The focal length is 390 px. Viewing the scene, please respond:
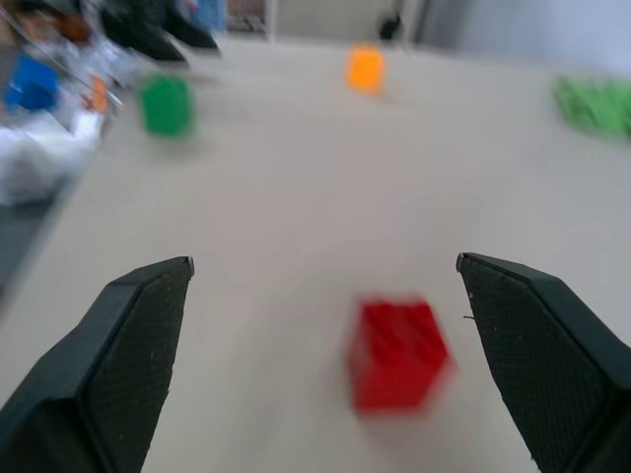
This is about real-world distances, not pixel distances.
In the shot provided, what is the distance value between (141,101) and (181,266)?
0.878 ft

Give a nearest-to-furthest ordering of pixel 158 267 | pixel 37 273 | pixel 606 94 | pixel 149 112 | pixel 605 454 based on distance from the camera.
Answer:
pixel 605 454 < pixel 158 267 < pixel 37 273 < pixel 149 112 < pixel 606 94

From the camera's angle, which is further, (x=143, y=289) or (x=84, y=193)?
(x=84, y=193)

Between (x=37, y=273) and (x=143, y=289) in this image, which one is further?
(x=37, y=273)

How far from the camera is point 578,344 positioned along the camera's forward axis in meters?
0.061

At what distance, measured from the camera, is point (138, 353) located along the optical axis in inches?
2.70

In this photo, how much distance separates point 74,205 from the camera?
9.99 inches

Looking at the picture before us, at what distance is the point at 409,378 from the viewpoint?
0.147m

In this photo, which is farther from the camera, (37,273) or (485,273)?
(37,273)

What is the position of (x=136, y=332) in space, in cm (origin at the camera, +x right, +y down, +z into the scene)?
(-3.1, 1.7, 6.8)

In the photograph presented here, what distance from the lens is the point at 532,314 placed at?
7.2 centimetres

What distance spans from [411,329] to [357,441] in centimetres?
5.0

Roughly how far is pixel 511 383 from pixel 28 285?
0.735 ft

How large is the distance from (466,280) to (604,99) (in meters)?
0.507

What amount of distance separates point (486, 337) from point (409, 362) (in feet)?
0.188

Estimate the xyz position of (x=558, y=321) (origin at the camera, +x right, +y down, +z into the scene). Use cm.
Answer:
(4.3, 1.5, 6.6)

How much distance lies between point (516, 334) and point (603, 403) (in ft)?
0.069

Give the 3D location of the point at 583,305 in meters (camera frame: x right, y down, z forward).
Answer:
(0.049, 0.013, 0.069)

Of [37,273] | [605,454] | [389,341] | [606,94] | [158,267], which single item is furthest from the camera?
[606,94]

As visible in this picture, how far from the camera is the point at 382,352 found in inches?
5.71

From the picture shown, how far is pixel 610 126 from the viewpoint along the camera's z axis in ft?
1.526

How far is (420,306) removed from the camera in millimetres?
161

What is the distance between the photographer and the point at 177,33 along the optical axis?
421mm
